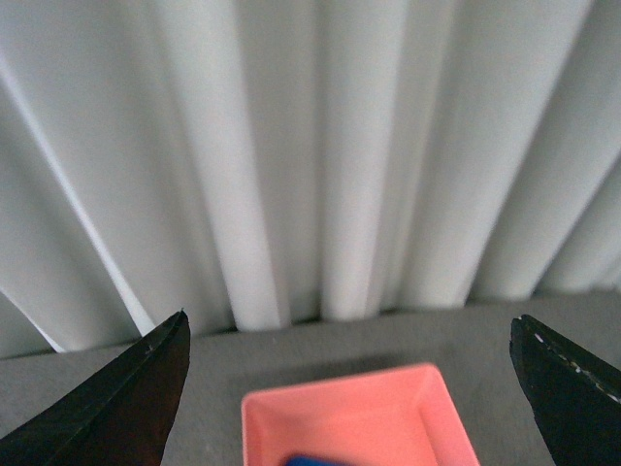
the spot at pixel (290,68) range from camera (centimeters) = 38
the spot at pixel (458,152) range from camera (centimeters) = 46
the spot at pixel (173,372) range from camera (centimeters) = 9
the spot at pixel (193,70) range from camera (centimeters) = 36
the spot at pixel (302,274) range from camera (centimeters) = 61
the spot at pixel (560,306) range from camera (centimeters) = 66
